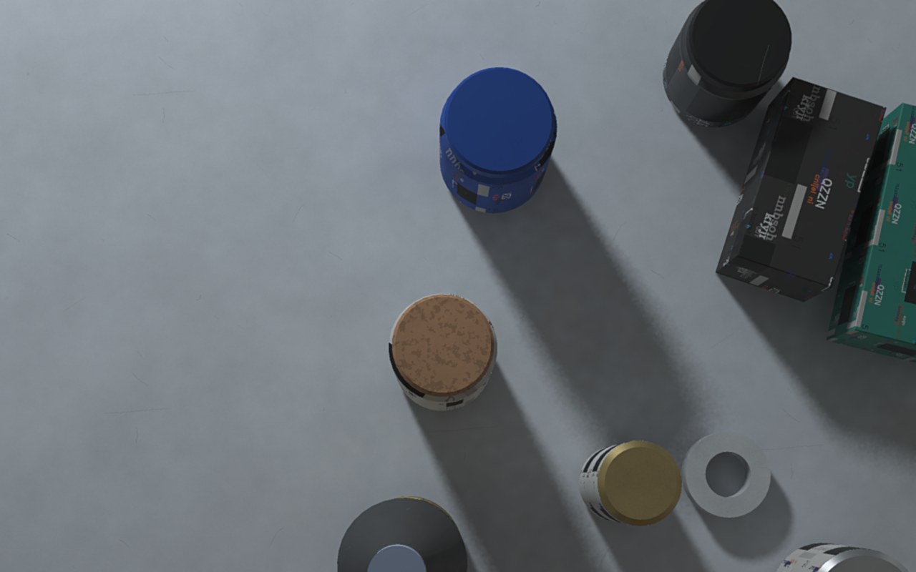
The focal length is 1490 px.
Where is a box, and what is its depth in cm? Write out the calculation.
Pixel: (801, 190)
Edges: (770, 290), (833, 90)
Span in pixels = √((833 − 770)² + (290 − 90)²) = 210 px
True span ≈ 14.7 cm
Depth = focal length × true span ÷ span in pixels = 1490 × 14.7 ÷ 210 = 104.3 cm
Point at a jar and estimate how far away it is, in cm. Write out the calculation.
Pixel: (496, 139)
Edges: (439, 140), (555, 140)
Span in pixels = 555 − 439 = 116 px
True span ≈ 7.7 cm
Depth = focal length × true span ÷ span in pixels = 1490 × 7.7 ÷ 116 = 98.9 cm
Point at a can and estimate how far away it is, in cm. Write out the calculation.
Pixel: (631, 483)
Edges: (630, 442), (630, 524)
Span in pixels = 524 − 442 = 82 px
True span ≈ 5.1 cm
Depth = focal length × true span ÷ span in pixels = 1490 × 5.1 ÷ 82 = 92.7 cm
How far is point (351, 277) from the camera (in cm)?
107.7
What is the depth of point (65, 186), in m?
1.083
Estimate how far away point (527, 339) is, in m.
1.072
